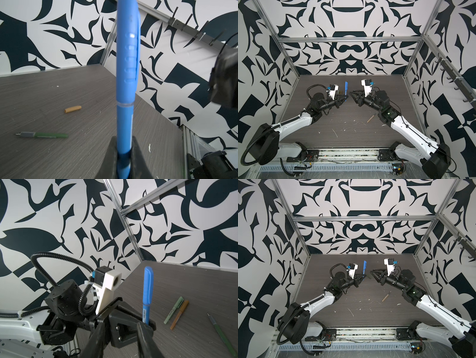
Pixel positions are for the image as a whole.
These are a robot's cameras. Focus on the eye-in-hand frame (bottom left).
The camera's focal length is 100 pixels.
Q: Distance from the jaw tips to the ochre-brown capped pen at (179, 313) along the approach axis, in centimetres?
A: 22.3 centimetres forward.
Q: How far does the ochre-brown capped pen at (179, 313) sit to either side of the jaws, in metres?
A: 0.240 metres to the right or so.
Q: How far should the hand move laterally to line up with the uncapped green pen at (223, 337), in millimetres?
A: 306 millimetres to the right, more or less.
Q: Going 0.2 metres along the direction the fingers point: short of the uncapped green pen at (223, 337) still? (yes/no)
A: No
